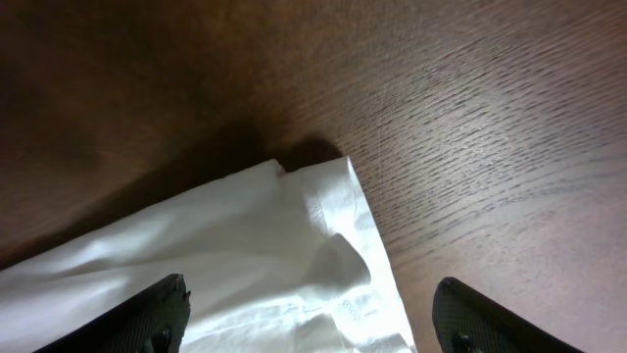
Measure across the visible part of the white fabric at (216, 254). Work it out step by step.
Actual size ~ 15.7 cm
Edge pixels: (37, 256), (385, 254)
Size in pixels = sqrt((385 - 37)**2 + (256 - 254)**2) = 348 px
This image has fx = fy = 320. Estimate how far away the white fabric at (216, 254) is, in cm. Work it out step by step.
Depth = focal length * actual size / size in pixels = 320 * 15.7 / 348 = 14.4 cm
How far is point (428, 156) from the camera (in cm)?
13.8
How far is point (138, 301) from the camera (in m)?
0.073
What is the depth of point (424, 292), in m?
0.183
